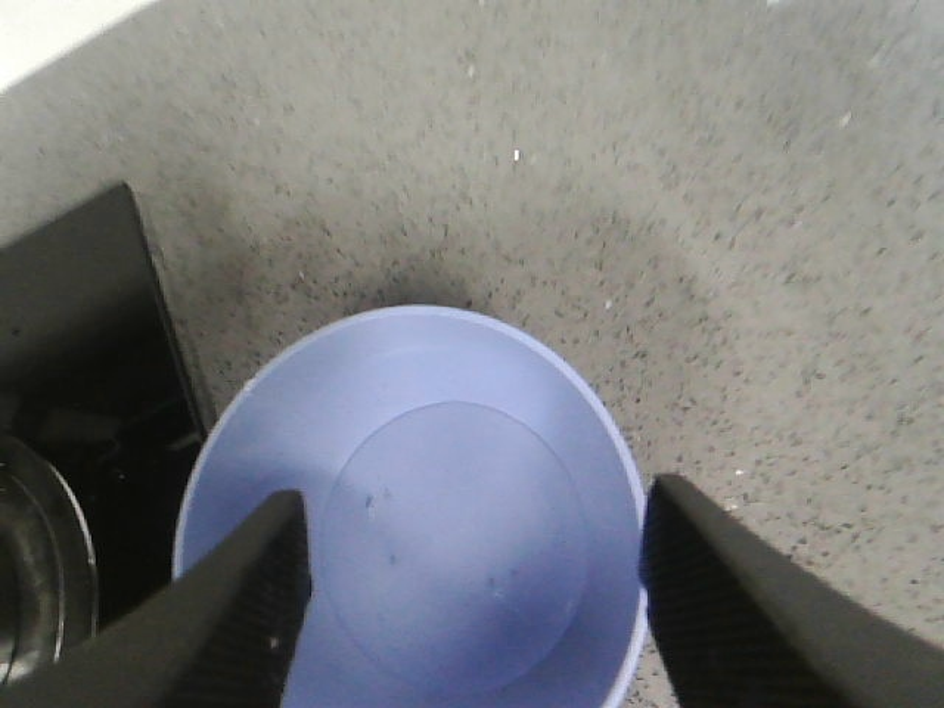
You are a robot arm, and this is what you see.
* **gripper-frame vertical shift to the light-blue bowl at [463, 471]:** down by 77 mm
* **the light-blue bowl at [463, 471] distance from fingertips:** 166 mm
